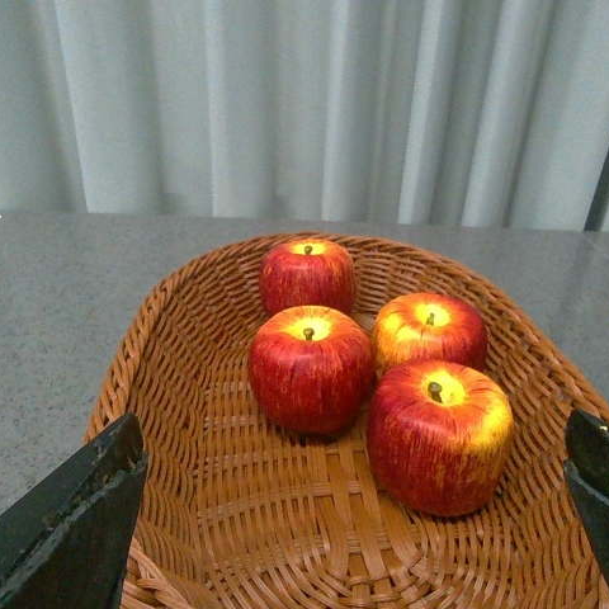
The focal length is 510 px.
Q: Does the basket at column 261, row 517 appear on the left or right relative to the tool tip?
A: left
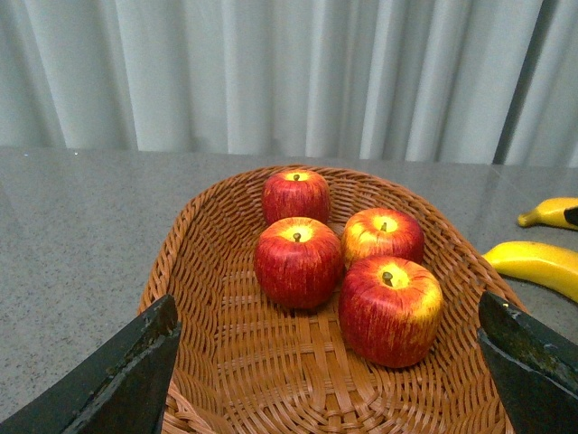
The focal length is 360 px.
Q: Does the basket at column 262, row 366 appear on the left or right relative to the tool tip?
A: left
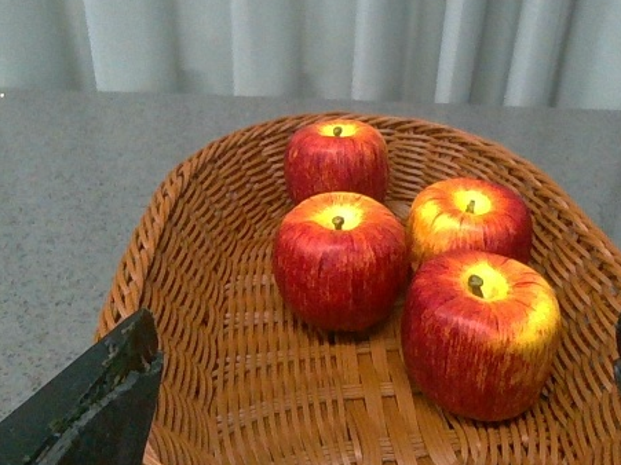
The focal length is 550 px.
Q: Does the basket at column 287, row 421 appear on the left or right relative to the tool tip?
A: left
